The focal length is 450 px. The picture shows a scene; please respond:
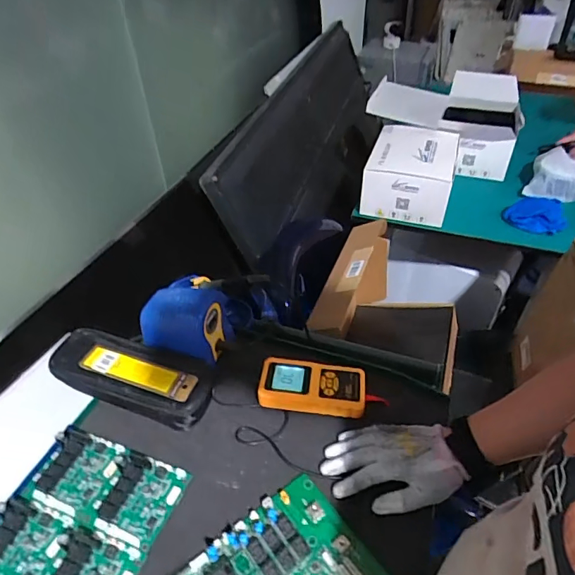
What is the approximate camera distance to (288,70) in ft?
4.57

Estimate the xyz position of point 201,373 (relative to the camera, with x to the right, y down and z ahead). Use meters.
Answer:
(-0.119, 0.120, 0.626)

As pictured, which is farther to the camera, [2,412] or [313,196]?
[313,196]

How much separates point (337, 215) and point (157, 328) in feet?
3.61

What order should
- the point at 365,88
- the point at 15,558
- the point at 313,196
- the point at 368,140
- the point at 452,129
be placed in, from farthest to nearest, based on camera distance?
the point at 365,88
the point at 368,140
the point at 313,196
the point at 452,129
the point at 15,558

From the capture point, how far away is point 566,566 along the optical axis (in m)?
0.22

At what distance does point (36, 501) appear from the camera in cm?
52.6

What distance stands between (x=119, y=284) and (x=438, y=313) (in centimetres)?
114.5

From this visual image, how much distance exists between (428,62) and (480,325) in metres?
1.17

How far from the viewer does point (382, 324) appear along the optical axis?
1.11 meters

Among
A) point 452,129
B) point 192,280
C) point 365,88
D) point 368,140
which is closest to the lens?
point 192,280

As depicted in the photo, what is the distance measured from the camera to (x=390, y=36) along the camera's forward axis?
1.82m

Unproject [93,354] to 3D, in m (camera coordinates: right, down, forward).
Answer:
(-0.273, 0.094, 0.636)

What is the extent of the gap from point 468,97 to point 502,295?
1.833 feet

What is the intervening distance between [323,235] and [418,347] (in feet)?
1.12

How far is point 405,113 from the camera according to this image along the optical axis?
1.22 metres

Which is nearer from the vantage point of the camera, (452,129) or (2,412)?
(2,412)

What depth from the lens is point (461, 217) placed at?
3.450 feet

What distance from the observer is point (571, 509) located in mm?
225

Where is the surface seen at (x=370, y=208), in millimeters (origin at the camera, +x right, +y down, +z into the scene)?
(195, -187, 1067)

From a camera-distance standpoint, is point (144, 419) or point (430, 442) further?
point (144, 419)

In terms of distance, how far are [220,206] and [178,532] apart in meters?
0.77

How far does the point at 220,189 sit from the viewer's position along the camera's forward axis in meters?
1.06
